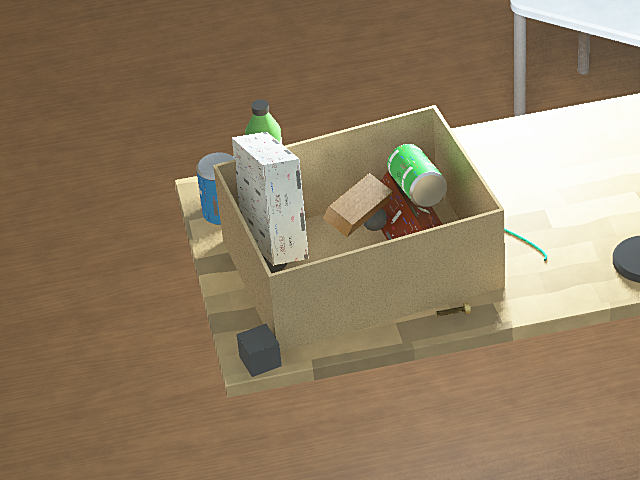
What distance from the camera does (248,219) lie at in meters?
3.323

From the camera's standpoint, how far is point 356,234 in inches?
135.08

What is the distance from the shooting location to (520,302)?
3.283 meters

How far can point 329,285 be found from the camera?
317.3 centimetres

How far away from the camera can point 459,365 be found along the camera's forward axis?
4.344 meters

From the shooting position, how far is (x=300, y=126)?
5008 mm

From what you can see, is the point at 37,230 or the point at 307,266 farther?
the point at 37,230

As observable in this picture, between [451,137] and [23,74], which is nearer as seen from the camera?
[451,137]

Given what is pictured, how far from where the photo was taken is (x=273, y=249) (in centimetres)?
320.4

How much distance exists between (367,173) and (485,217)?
32.6 cm

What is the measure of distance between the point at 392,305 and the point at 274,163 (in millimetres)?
310

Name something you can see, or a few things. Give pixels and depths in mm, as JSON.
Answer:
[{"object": "block", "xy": [357, 205], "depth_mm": 3287}, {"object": "cube", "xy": [259, 350], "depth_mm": 3164}]

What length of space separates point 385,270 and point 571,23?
1.484m

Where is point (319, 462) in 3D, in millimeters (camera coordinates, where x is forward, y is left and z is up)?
(4159, 1, -465)

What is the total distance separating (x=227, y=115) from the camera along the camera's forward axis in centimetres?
506.2

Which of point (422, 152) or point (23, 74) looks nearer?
point (422, 152)

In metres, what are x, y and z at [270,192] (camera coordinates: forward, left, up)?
(3.175, 0.079, 0.076)

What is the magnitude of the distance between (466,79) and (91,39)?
3.369 feet
